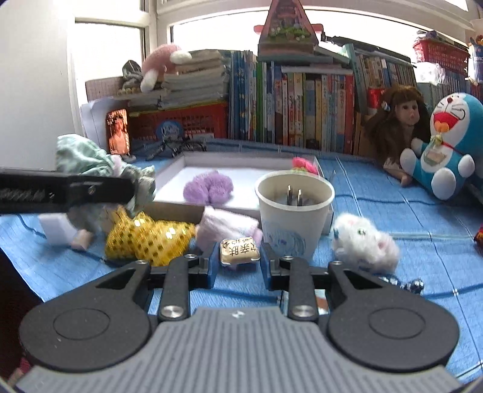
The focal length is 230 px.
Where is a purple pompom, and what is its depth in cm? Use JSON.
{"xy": [212, 187], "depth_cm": 35.5}
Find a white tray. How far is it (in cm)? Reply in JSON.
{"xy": [245, 168], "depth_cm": 48.5}
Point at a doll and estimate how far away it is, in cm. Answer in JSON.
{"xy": [401, 119], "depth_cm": 41.5}
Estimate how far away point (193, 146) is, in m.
0.619
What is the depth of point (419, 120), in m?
0.394
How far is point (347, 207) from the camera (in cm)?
32.7
